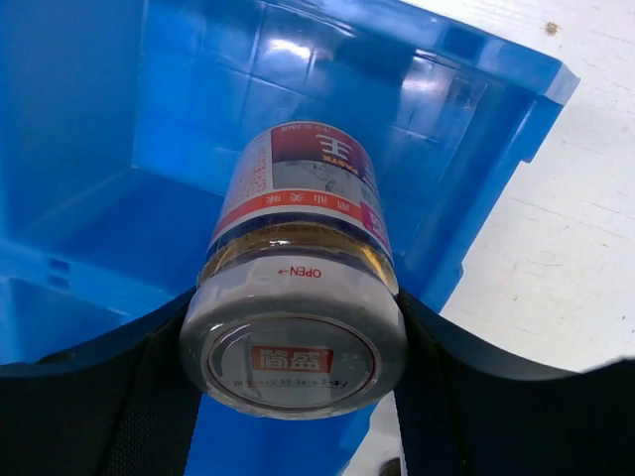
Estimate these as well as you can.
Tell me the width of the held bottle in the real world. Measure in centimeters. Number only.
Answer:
6.0
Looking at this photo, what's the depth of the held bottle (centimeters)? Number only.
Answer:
8.9
